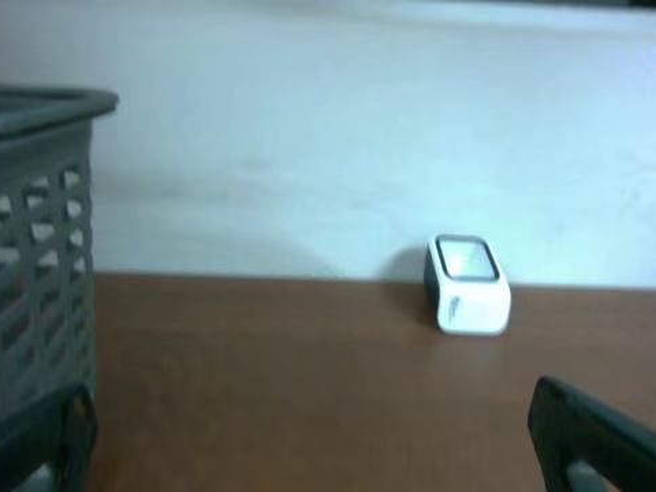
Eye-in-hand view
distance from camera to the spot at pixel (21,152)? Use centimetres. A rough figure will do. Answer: 21 cm.
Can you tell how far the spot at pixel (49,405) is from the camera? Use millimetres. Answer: 78 mm.
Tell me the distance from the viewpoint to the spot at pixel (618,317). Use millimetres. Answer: 633 mm.
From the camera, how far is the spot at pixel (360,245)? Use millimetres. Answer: 668 mm.
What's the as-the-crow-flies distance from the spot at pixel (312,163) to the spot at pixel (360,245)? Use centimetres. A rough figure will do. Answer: 14 cm.
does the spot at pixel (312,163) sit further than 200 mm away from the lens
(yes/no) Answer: Yes.
